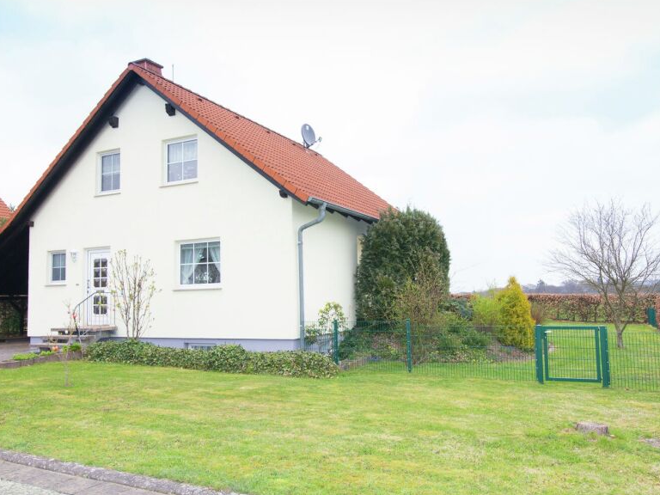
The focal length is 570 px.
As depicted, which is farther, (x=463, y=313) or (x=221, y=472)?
(x=463, y=313)

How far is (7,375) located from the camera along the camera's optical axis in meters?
11.2

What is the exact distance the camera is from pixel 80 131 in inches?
603

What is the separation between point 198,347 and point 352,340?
375cm

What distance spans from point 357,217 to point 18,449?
11.1 metres

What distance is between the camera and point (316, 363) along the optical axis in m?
11.5

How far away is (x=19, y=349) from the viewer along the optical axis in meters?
17.0

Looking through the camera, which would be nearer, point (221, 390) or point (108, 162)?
point (221, 390)

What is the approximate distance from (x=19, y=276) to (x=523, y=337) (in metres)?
16.2

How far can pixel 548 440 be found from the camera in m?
6.17

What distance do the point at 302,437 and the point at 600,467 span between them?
9.89 feet

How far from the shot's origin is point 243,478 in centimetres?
491

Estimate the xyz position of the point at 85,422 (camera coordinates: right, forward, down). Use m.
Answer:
(-3.09, 7.19, 2.21)

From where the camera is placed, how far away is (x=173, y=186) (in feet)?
47.2

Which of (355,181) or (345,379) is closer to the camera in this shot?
(345,379)

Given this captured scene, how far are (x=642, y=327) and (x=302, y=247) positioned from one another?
62.8 feet

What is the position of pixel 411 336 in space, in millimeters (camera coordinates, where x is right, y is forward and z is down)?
(1739, 12170, 1900)

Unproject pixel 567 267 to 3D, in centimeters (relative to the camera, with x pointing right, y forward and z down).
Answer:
(864, 2072, 74)

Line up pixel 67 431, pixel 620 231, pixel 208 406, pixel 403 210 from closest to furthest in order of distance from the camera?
1. pixel 67 431
2. pixel 208 406
3. pixel 403 210
4. pixel 620 231

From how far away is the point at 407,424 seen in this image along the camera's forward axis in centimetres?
701

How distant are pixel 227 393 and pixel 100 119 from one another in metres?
9.50

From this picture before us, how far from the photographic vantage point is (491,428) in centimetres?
680

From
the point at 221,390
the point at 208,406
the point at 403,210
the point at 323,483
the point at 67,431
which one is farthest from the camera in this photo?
the point at 403,210
